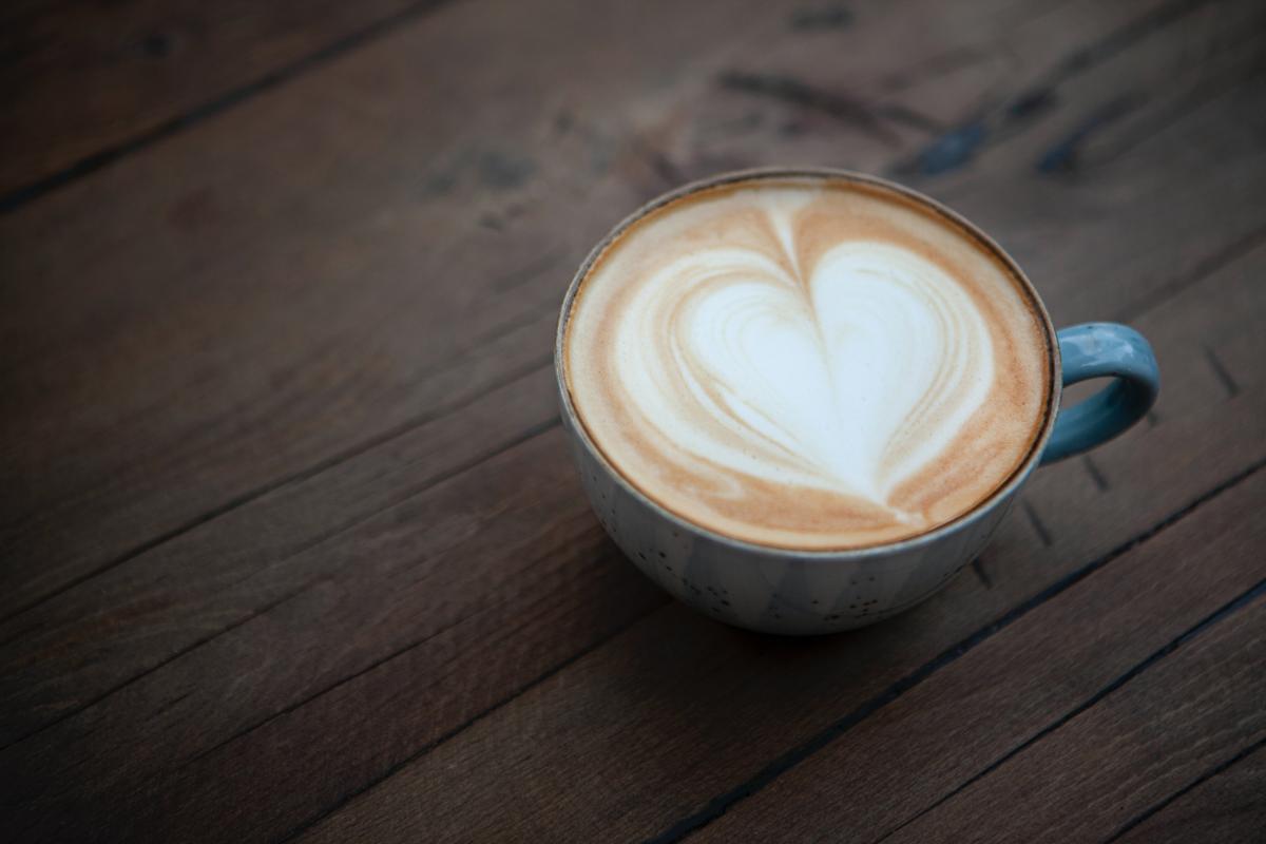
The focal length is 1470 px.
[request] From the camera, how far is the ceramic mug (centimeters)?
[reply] ~30.7 centimetres.
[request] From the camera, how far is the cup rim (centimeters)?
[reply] ~30.4 centimetres.
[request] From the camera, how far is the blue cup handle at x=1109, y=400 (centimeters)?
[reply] ~34.9 centimetres.
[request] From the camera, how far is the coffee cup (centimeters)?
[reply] ~33.5 centimetres.
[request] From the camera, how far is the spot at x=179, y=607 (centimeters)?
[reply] ~37.4 centimetres.
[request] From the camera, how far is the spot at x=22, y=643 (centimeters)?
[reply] ~36.8 centimetres.
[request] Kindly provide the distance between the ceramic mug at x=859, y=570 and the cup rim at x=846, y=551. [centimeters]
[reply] ~0.6 centimetres.
